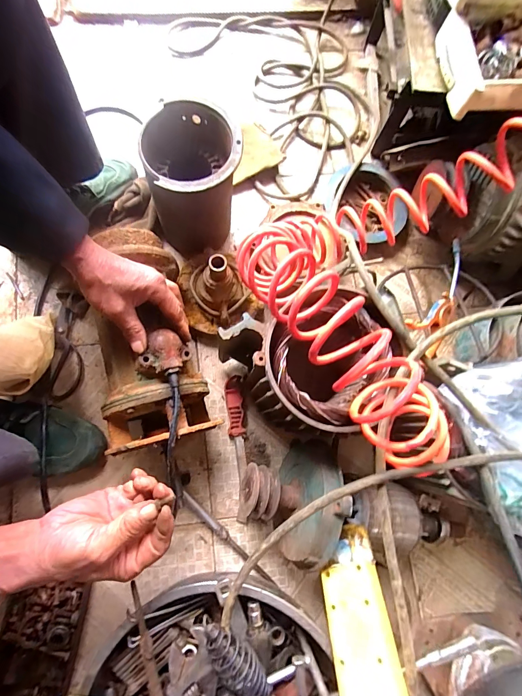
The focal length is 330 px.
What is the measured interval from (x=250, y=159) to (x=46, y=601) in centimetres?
78.0

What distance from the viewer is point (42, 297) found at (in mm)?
556

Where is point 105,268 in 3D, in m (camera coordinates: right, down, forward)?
(-0.171, -0.086, 0.350)

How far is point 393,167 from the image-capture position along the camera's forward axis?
2.048 ft

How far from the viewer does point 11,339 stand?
1.445 feet

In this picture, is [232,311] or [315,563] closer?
[315,563]

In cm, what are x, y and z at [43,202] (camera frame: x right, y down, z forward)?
(-20.7, -13.6, 30.1)

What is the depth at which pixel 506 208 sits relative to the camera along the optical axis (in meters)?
0.519

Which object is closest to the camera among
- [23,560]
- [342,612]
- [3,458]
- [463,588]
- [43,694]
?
[23,560]

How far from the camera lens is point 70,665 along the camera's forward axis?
1.434ft

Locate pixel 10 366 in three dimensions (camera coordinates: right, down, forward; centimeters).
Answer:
(-32.2, 2.3, 40.0)

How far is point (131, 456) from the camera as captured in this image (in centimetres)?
50.7

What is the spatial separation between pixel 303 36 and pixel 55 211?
0.689 metres

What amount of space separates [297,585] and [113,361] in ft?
1.401

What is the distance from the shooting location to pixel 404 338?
0.389m

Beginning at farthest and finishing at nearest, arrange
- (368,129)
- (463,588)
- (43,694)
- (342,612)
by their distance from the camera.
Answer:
(368,129) > (463,588) > (43,694) > (342,612)

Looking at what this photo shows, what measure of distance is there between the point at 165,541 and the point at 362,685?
9.22 inches

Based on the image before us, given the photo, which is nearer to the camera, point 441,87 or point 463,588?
point 441,87

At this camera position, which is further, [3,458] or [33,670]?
[33,670]

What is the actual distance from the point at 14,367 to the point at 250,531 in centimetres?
41.0

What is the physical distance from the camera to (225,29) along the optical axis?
694mm

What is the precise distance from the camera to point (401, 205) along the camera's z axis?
0.594 metres

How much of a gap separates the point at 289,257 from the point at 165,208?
0.838 ft
